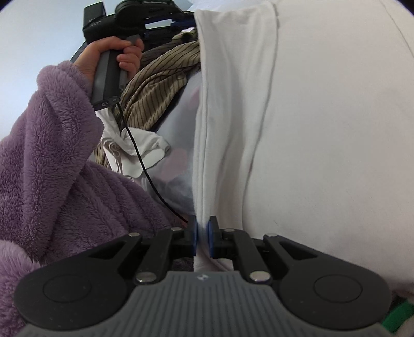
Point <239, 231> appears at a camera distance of 9.8 cm.
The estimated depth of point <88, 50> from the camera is 19.0 cm.
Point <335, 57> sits 14.2 cm from the camera.
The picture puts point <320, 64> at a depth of 15.4 cm.
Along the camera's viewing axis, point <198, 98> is 32.3 cm out.
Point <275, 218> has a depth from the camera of 14.9 cm.
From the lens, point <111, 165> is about 47.3 cm away.
